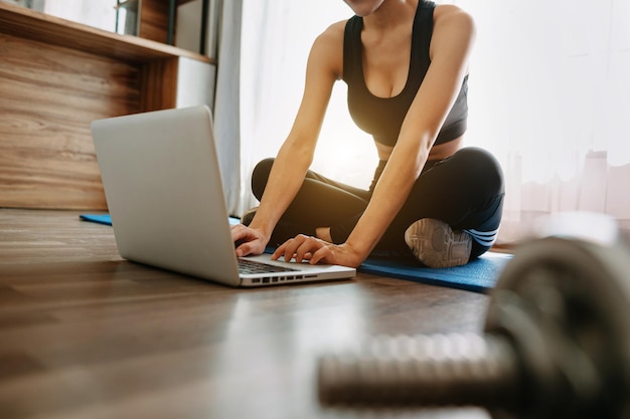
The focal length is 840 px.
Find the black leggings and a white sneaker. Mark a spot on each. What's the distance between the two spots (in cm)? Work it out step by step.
Black leggings: at (429, 198), depth ≈ 198.6 cm
White sneaker: at (438, 243), depth ≈ 196.3 cm
Offset across the image ≈ 10.8 cm
Depth offset = 198.6 - 196.3 = 2.3 cm
Distance = √(offset across the image² + depth offset²) = √(10.8² + 2.3²) = 11.0 cm
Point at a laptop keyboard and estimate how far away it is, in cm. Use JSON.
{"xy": [260, 267], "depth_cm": 162.1}
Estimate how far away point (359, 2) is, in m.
1.885
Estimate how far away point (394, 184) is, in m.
1.751
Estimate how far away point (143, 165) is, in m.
1.545
